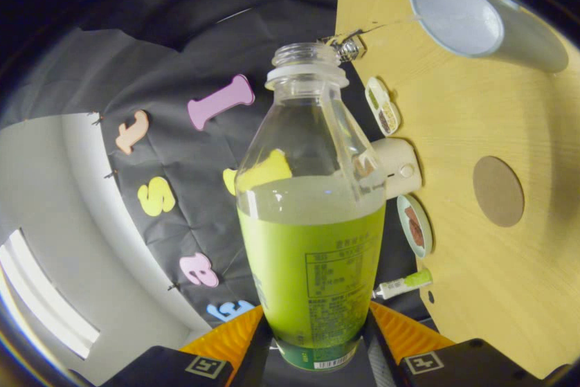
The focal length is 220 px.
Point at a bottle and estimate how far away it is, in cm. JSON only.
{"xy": [309, 180], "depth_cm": 7.3}
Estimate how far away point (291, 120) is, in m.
0.076
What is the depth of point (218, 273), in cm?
101.8
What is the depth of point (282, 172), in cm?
7.4
